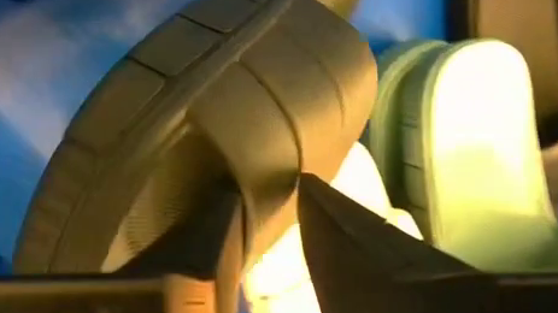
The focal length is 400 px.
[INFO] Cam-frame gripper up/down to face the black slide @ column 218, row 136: up
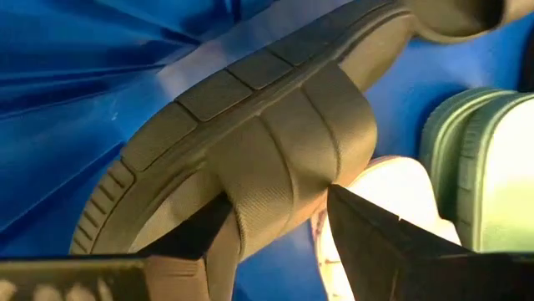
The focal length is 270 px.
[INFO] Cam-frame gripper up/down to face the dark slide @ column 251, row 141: up
